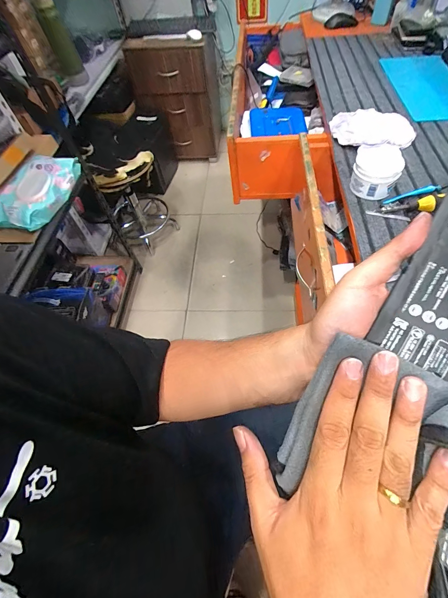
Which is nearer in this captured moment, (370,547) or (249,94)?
(370,547)

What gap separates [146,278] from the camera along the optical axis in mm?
1411

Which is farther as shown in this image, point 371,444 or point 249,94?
point 249,94

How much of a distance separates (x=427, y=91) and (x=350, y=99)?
0.191m

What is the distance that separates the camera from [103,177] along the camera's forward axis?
43.12 inches

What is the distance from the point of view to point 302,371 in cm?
23.1

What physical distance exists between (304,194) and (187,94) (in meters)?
1.460

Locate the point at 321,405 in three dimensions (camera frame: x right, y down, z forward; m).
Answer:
(0.068, 0.072, 0.199)

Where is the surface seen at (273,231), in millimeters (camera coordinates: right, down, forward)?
(269, -363, 1505)

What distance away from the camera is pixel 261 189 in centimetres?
79.3

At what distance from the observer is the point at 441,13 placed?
2.530 ft

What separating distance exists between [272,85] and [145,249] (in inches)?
37.25

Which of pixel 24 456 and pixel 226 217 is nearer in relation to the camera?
pixel 24 456

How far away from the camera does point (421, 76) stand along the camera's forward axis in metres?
0.705

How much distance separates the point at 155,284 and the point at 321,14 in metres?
1.292

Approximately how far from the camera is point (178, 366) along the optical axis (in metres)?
0.325

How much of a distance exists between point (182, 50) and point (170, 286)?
1.220m

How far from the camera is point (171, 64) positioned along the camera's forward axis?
1.441 meters

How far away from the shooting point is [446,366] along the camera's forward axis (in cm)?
19.0

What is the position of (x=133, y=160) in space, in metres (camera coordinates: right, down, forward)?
(-0.366, -0.567, 1.164)

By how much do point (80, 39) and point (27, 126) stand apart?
2.463 ft

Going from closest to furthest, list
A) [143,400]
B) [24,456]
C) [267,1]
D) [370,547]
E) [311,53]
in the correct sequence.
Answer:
[370,547] → [24,456] → [143,400] → [311,53] → [267,1]

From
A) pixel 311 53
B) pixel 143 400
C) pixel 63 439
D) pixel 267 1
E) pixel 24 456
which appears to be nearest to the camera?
pixel 24 456
